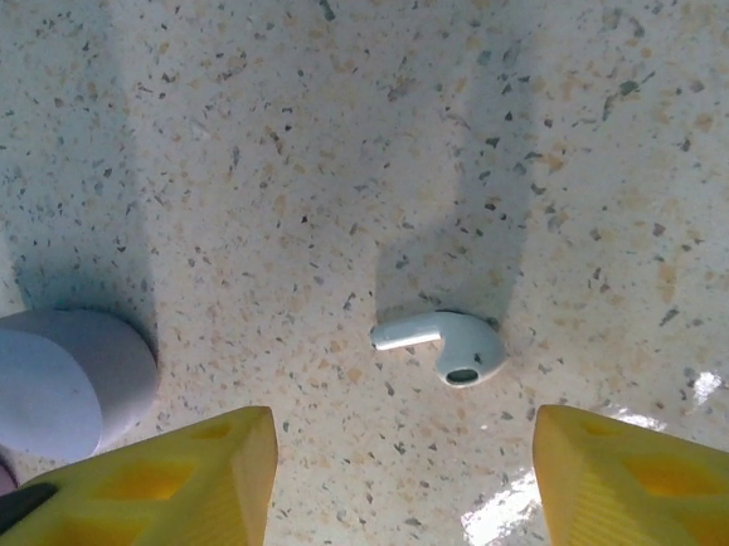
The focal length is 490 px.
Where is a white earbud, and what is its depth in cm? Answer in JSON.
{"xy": [472, 354], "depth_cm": 10.5}
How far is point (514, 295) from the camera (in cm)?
10.9
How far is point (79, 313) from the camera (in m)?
0.146
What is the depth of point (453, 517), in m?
0.128
